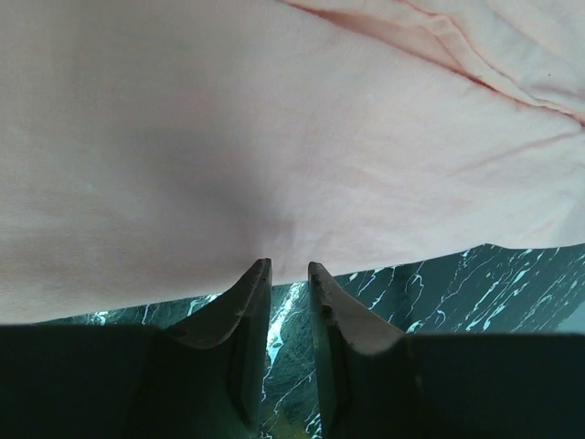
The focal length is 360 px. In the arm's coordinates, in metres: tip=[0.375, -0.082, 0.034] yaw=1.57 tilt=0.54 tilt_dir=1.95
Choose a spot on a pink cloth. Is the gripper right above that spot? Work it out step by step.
Pink cloth: pixel (187, 139)
Where the gripper would land: (267, 240)
Error right in the image: about -0.027 m
Error up in the image: about 0.055 m
Image right, in the arm's axes = (cos(yaw), sin(yaw)) = (cos(1.57), sin(1.57)) = (0.001, 1.000)
Image up, in the arm's axes = (-sin(yaw), cos(yaw)) = (-1.000, 0.001)
Move = error right * image right + error up * image up = -0.027 * (0.001, 1.000) + 0.055 * (-1.000, 0.001) = (-0.055, -0.027) m
Target = tip + move = (0.375, -0.082) + (-0.055, -0.027) = (0.320, -0.109) m
Distance to move = sqrt((-0.055)^2 + (-0.027)^2) = 0.061 m
Lined up (within 0.02 m)? 0.061 >= 0.02, so no
